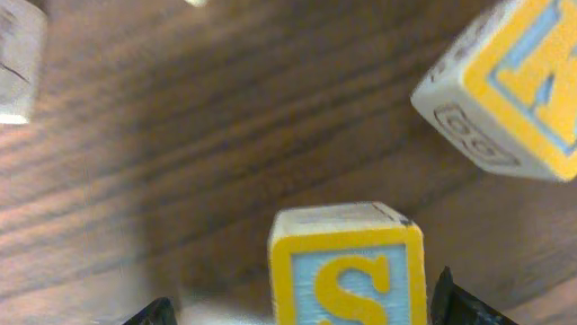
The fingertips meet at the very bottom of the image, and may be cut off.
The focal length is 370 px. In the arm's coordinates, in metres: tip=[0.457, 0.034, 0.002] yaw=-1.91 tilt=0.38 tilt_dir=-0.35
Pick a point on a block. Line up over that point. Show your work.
Block: pixel (346, 247)
Going straight down, the gripper lands at: (295, 324)
Error right in the picture: about 0.009 m
Error up in the picture: about 0.025 m
Picture right, in the arm's axes = (cos(yaw), sin(yaw)) = (cos(-1.91), sin(-1.91)) = (-0.333, -0.943)
Picture up, in the arm's axes = (-sin(yaw), cos(yaw)) = (0.943, -0.333)
Move = error right * picture right + error up * picture up = 0.009 * (-0.333, -0.943) + 0.025 * (0.943, -0.333) = (0.021, -0.017) m
New position = tip + move = (0.457, 0.034) + (0.021, -0.017) = (0.478, 0.017) m
Distance to move = sqrt(0.021^2 + (-0.017)^2) = 0.027 m
Lined up already (within 0.02 m)? 0.027 >= 0.02, so no
